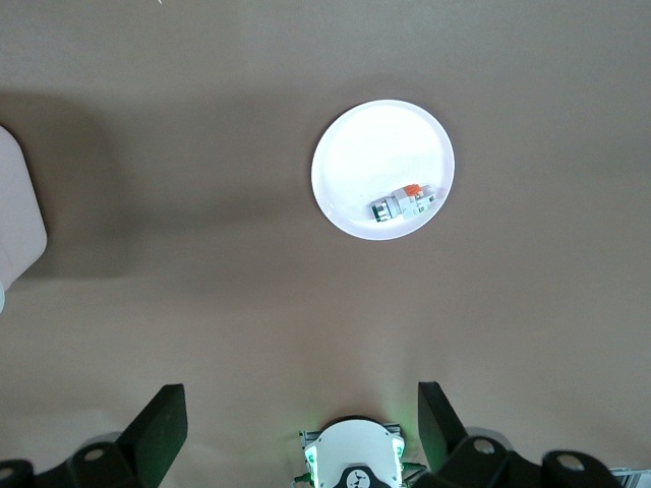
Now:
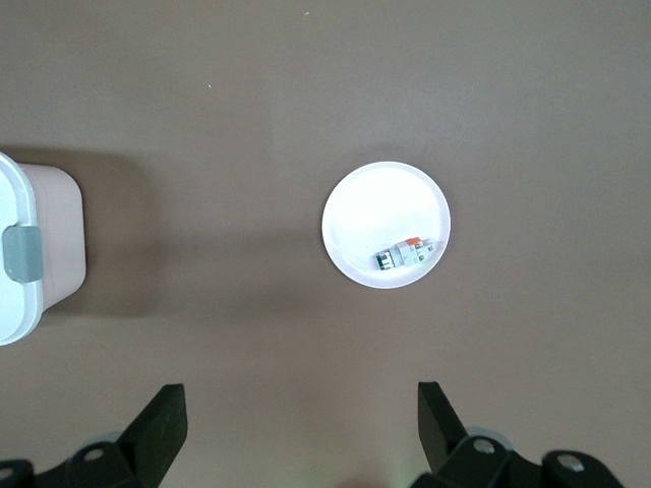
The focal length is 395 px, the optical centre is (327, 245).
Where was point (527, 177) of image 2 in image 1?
[542, 112]
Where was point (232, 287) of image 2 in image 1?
[215, 244]
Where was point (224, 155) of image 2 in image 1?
[189, 94]
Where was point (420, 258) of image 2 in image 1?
[420, 210]
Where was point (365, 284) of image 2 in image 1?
[361, 236]
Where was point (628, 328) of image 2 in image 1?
[621, 266]
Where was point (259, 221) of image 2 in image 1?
[239, 171]
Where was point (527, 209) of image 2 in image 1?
[538, 149]
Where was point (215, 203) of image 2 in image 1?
[185, 153]
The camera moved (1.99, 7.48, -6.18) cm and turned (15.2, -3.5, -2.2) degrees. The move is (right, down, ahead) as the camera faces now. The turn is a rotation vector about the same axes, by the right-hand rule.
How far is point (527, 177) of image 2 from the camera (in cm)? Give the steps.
Match in image 1: (542, 112)
Lens distortion: small
With the camera's turn undone = (542, 112) rotated by (-15.2, 3.5, 2.2) degrees = (566, 227)
Shift in y = 227 - 177 = 50 px
Pixels from centre = 227 - 245 = -18 px
Depth = (focal length × move down - pixels from centre × move ahead) / shift = (395 × 7.48 - (-18) × (-6.18)) / 50 = (2954.6 - 111.24) / 50 = 2843.36 / 50 = 56.9 cm
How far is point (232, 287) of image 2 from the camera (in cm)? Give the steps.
Match in image 1: (215, 244)
Lens distortion: small
With the camera's turn undone = (215, 244) rotated by (-15.2, 3.5, 2.2) degrees = (236, 346)
Shift in y = 346 - 287 = 59 px
Pixels from centre = 346 - 245 = 101 px
Depth = (focal length × move down - pixels from centre × move ahead) / shift = (395 × 7.48 - 101 × (-6.18)) / 59 = (2954.6 - (-624.18)) / 59 = 3578.78 / 59 = 60.7 cm
